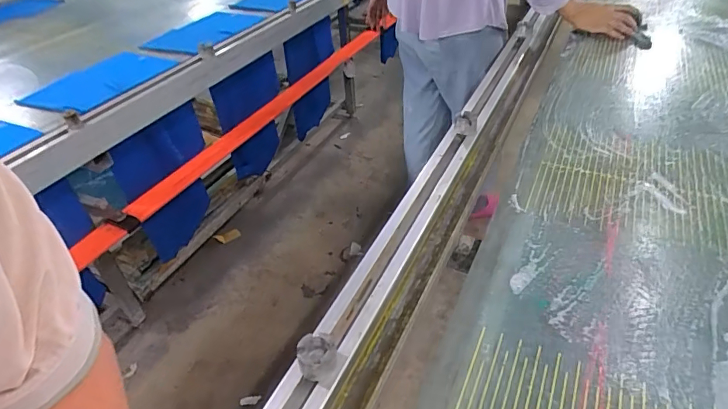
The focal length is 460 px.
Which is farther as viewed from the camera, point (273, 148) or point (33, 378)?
point (273, 148)

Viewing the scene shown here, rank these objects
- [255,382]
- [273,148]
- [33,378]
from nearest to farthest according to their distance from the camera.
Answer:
[33,378]
[255,382]
[273,148]

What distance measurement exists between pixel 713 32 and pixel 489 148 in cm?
72.8

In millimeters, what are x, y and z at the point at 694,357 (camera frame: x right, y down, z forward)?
(335, 155, 463)

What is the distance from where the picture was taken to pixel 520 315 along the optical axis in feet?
1.715

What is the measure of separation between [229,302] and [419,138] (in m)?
0.829

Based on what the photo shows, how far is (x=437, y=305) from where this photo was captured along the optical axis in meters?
1.419

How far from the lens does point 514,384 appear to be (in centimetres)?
46.3

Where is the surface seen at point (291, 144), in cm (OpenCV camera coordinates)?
(-31.9, -26.5, 202.5)

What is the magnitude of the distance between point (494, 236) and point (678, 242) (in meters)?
0.224

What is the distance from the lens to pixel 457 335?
51.6 cm

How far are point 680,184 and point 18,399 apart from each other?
78.5 centimetres

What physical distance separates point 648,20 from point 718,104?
1.307ft

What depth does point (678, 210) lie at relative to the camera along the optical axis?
627 mm

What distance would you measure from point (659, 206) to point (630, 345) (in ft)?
0.808

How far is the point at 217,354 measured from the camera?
138.7 cm

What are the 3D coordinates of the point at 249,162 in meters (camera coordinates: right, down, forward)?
(-0.367, -0.135, 1.462)

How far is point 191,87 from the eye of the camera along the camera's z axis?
104.1cm

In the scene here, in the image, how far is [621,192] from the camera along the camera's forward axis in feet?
2.181

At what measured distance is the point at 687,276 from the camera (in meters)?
0.543

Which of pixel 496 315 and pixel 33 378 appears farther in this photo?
pixel 496 315

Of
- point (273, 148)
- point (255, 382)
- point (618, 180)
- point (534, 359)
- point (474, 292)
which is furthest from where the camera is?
point (273, 148)
